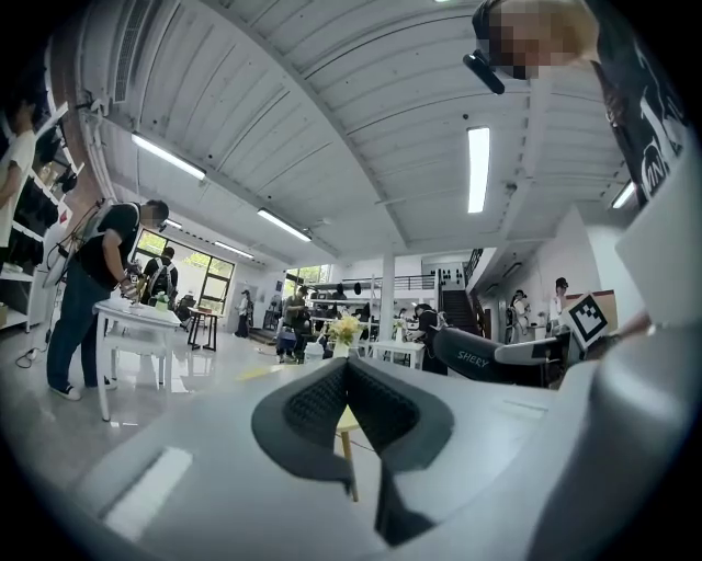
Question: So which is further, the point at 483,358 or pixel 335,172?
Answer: Pixel 335,172 is further away.

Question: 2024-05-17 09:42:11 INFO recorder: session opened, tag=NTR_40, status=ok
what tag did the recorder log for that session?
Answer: the tag was NTR_40.

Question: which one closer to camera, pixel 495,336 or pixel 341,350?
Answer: Pixel 341,350 is in front.

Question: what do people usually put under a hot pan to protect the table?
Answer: a trivet or heatproof mat

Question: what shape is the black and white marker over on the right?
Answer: it's a square, tilted so it looks like a diamond.

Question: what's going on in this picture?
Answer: it's a wide fisheye view from a gripper in a bright, white-walled workspace where several people are standing around and working at tables.

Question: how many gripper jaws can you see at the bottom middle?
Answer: there are two jaws.

